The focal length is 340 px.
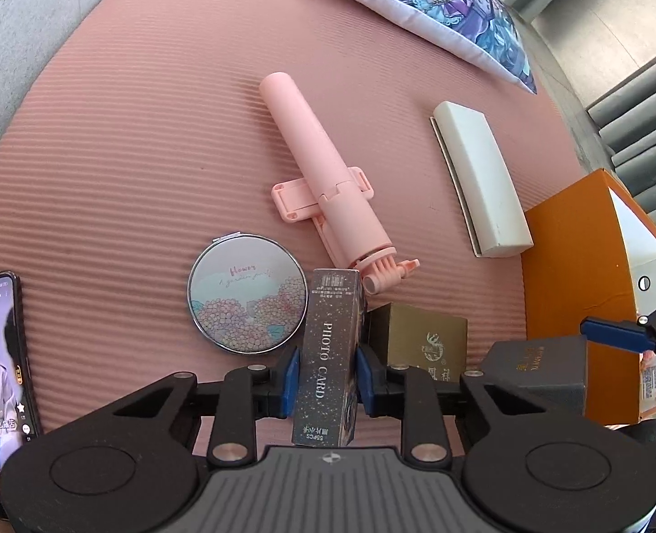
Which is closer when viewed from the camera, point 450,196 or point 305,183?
point 305,183

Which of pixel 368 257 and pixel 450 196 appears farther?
pixel 450 196

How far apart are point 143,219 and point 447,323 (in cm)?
19.8

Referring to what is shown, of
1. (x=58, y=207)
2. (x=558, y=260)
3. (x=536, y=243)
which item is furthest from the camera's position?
(x=536, y=243)

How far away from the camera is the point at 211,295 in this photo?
7.16 inches

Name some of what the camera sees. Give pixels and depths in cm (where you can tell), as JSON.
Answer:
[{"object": "orange container", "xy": [565, 287], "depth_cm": 24.7}, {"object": "pink selfie stick", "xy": [329, 183], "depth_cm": 20.6}, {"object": "dark photo card box", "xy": [329, 356], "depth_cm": 14.0}, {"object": "round floral mirror", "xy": [247, 292]}]

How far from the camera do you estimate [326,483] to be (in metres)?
0.052

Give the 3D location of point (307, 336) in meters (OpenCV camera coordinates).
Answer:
(-0.009, 0.030, 0.143)

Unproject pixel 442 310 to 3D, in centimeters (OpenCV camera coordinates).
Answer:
(8.9, 3.4, 25.2)

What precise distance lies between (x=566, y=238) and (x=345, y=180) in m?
0.214

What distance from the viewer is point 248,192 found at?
22.4cm

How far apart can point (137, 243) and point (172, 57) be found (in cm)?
18.1

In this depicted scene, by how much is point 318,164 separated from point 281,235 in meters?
0.052

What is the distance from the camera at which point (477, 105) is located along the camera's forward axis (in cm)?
36.9

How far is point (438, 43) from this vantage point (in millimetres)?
361

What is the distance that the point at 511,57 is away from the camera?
0.337 meters

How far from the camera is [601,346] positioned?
0.197 metres

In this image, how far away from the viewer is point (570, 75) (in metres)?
0.680
